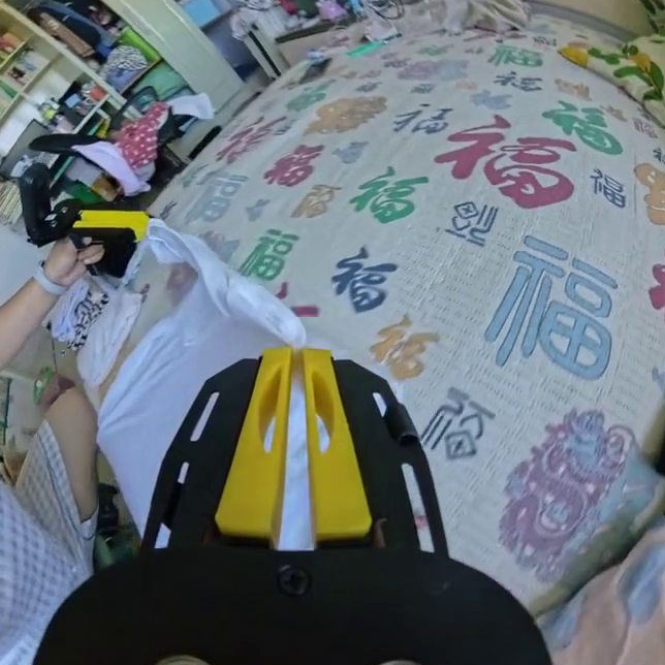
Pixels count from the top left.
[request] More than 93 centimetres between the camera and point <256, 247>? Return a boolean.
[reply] False
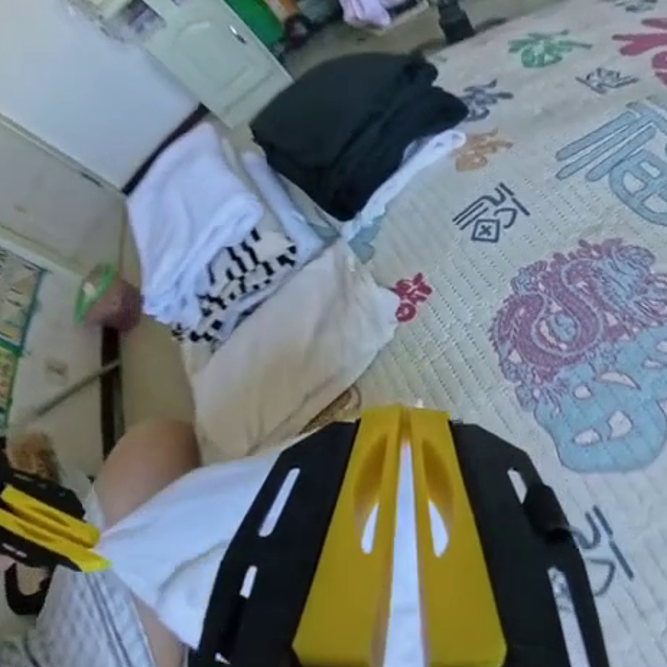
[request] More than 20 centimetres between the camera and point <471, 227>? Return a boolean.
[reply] True
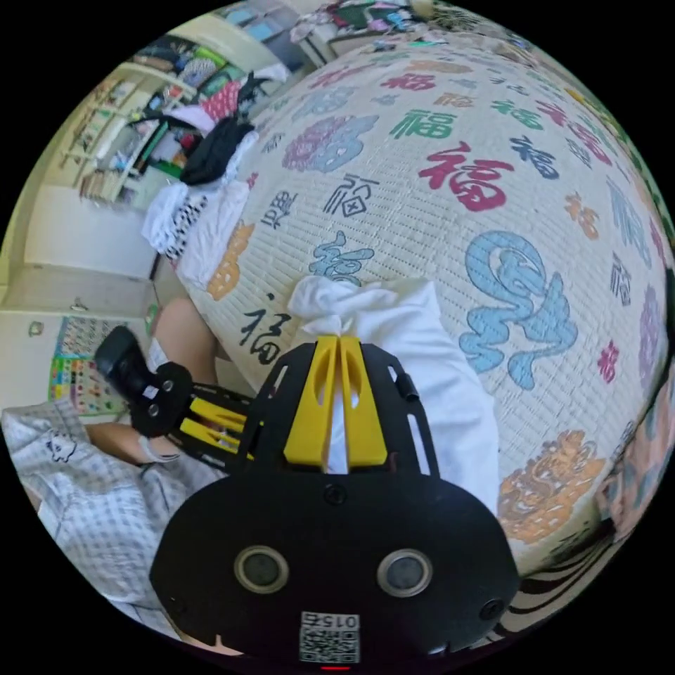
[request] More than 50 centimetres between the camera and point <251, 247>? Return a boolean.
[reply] False
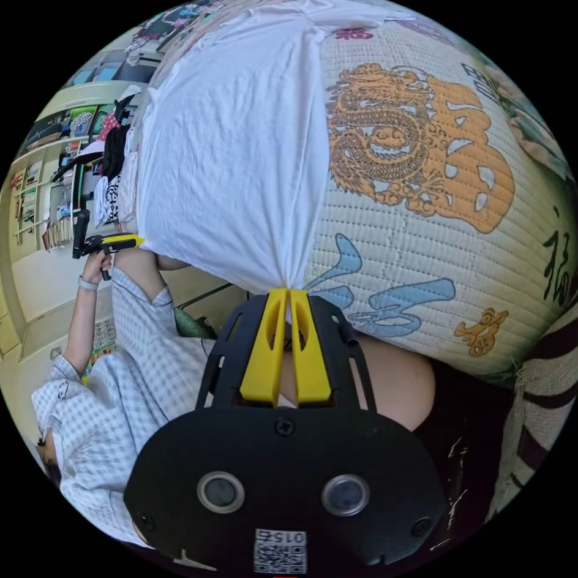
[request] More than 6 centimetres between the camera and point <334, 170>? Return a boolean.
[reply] True
